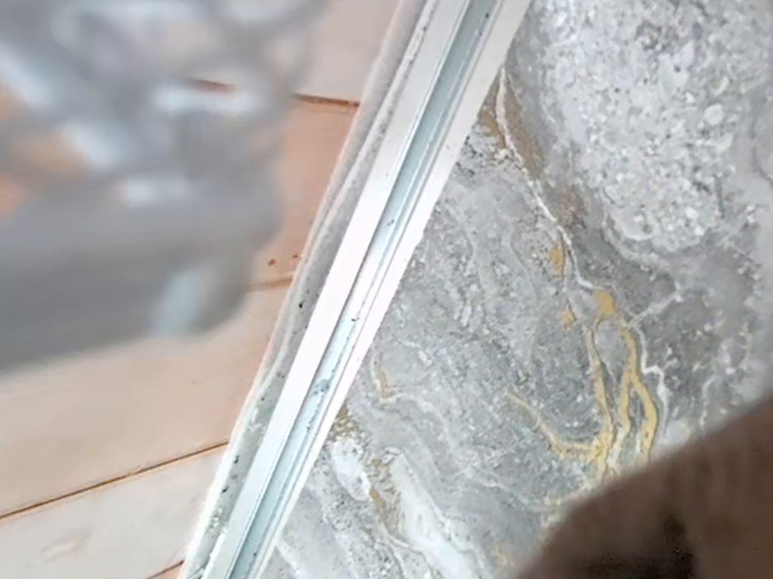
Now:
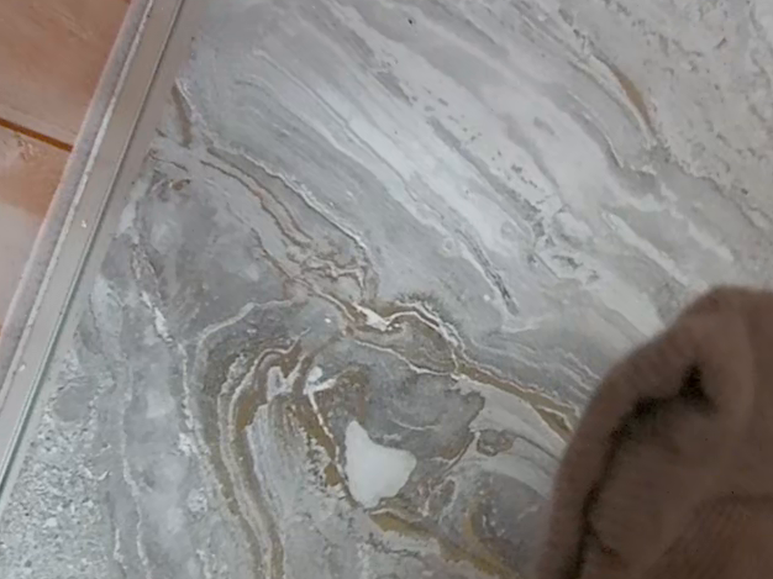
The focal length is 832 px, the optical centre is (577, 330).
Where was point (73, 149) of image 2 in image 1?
out of view
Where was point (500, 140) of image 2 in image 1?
out of view
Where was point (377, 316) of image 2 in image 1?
out of view
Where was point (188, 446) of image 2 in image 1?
out of view
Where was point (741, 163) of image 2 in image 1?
out of view
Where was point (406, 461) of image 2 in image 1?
out of view
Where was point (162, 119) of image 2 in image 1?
out of view
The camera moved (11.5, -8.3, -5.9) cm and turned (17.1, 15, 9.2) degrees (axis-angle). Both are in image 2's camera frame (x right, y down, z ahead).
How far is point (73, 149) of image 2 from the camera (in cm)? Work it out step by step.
Same point in image 1: out of view, so can't triangulate
Depth ≈ 30.0 cm
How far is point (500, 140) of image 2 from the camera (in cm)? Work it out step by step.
Same point in image 1: out of view, so can't triangulate
Depth ≈ 21.9 cm
